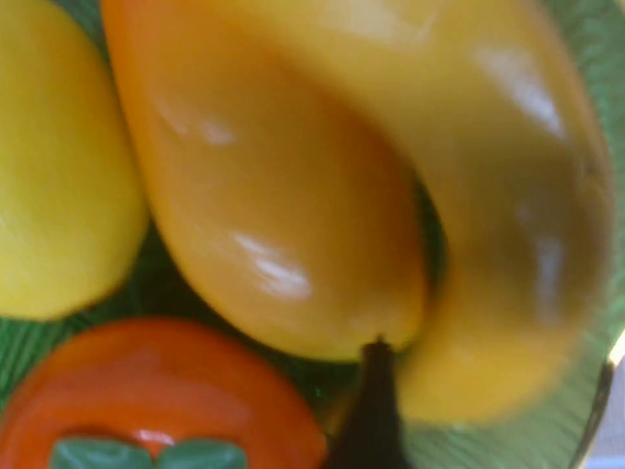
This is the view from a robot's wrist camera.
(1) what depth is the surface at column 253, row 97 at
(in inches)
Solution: The surface at column 253, row 97 sits about 4.9 inches away.
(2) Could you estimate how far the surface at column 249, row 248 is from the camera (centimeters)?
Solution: Close to 13.0 centimeters.
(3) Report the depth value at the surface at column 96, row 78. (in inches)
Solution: It's 5.6 inches away.
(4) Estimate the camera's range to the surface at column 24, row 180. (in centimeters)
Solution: I'd estimate 13.2 centimeters.
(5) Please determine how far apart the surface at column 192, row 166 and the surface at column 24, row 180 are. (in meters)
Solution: The distance is about 0.039 meters.
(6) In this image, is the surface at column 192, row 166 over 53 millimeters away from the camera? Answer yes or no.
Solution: Yes
